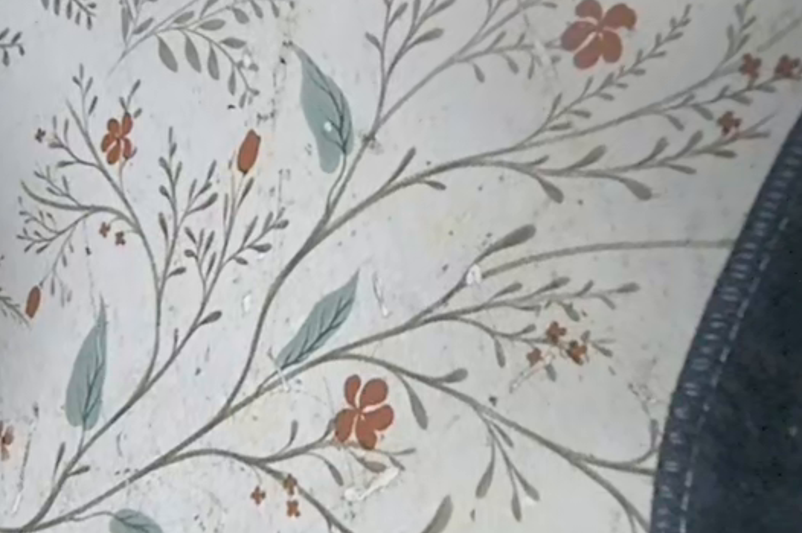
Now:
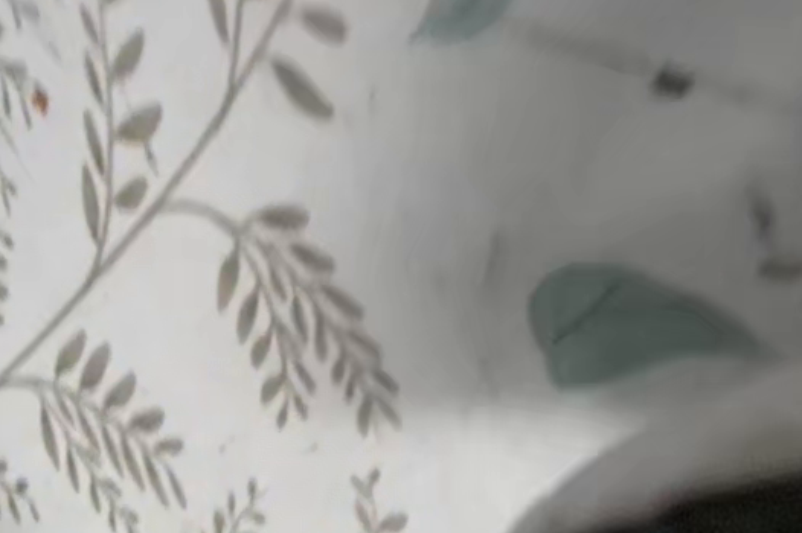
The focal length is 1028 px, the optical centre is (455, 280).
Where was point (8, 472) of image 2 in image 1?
[7, 36]
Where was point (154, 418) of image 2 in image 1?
out of view
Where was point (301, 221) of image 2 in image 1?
out of view
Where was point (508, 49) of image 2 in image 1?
out of view
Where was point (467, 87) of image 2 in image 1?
out of view
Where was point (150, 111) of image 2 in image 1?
out of view
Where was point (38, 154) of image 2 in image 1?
out of view
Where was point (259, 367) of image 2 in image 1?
out of view
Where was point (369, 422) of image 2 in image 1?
out of view
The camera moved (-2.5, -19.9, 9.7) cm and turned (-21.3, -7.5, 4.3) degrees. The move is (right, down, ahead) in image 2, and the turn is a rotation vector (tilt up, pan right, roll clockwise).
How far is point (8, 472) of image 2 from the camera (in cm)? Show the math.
In image 1: (7, 36)
Lens distortion: small, but non-square pixels can throw off triangulation
Depth by eye: about 17.9 cm
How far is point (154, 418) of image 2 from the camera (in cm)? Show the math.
In image 1: out of view, so can't triangulate
Depth by eye: about 14.5 cm
